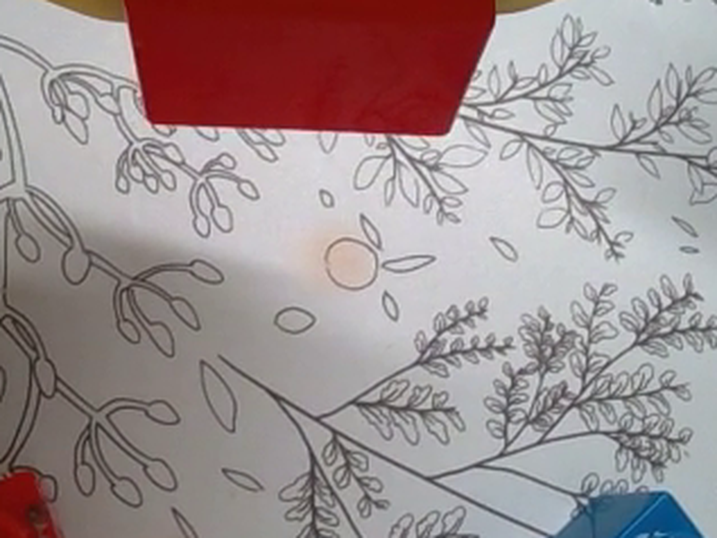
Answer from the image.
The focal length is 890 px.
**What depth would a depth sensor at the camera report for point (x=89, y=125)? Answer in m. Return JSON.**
{"result_m": 0.140}

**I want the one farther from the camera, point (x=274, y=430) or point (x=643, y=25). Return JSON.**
{"result": "point (x=643, y=25)"}

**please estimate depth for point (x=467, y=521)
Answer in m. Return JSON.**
{"result_m": 0.140}

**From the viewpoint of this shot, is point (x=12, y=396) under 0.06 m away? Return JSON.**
{"result": false}

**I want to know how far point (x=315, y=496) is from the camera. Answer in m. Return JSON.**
{"result_m": 0.134}

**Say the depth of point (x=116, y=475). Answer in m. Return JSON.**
{"result_m": 0.127}

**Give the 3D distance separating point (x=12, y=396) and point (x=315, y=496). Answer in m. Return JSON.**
{"result_m": 0.047}

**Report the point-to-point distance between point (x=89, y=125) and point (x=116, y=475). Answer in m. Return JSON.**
{"result_m": 0.055}

